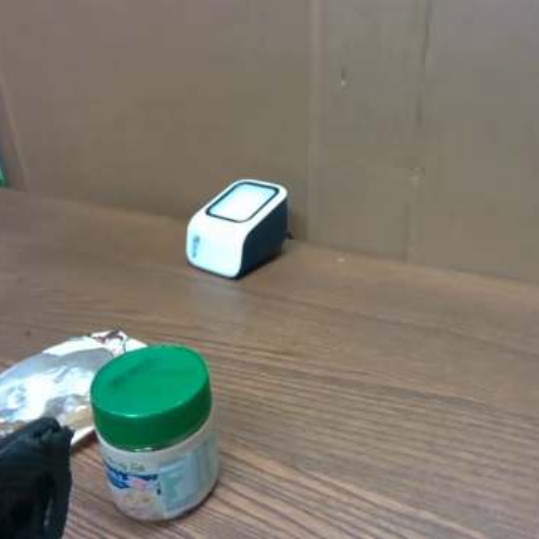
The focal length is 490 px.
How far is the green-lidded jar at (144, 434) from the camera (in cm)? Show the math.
True span: about 6.1 cm
Edge pixels: (101, 442), (215, 423)
Apparent span = sqrt((215 - 101)^2 + (442 - 423)^2) = 116 px
Depth = focal length * true span / apparent span = 490 * 6.1 / 116 = 25.8 cm
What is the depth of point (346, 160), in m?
0.64
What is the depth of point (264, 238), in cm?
60.1
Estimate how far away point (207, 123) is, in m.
0.71
